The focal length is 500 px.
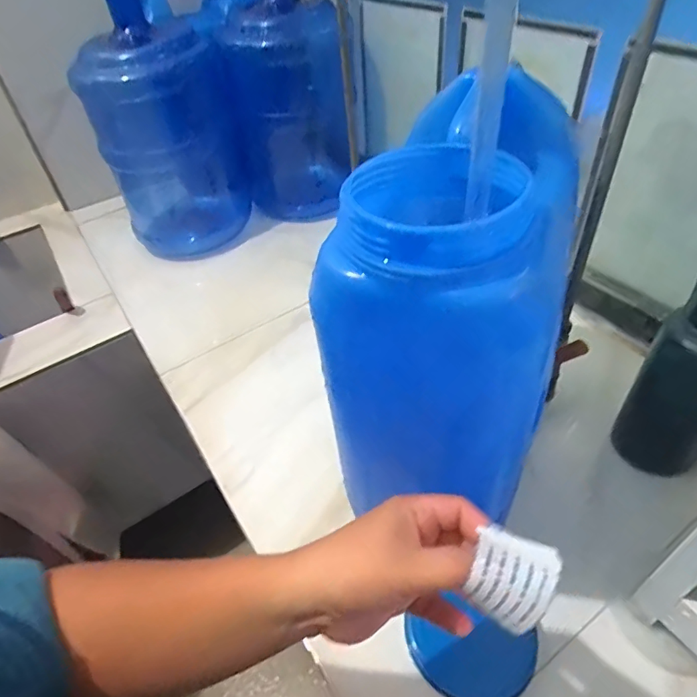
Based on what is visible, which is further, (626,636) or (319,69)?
(319,69)

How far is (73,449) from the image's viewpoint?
0.936 meters

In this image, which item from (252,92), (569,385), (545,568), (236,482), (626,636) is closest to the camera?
(545,568)

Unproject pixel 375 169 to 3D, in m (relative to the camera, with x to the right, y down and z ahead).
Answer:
(0.017, -0.121, 0.330)

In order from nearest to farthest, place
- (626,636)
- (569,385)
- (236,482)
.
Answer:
(626,636) < (236,482) < (569,385)

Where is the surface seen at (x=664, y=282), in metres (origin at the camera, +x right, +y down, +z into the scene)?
(0.424, -0.091, 0.688)

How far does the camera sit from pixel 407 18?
0.982 m

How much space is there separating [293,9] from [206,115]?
0.244 m

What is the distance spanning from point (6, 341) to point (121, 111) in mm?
459

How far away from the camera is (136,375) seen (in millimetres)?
924

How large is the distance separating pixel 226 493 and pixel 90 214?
0.889 meters

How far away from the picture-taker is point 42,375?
32.32 inches

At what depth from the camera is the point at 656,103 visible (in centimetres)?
57.8

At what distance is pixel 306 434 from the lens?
0.672 meters

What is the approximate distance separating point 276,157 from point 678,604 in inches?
37.13

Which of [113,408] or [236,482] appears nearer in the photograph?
[236,482]

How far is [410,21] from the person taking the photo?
38.83 inches

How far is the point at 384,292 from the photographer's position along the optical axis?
30.1 centimetres

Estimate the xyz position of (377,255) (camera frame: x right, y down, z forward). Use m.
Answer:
(0.016, -0.054, 0.287)

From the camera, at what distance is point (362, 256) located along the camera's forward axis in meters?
0.295

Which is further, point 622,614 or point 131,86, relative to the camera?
point 131,86

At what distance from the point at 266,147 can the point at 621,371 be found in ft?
2.466

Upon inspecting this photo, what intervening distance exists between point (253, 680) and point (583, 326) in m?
1.126
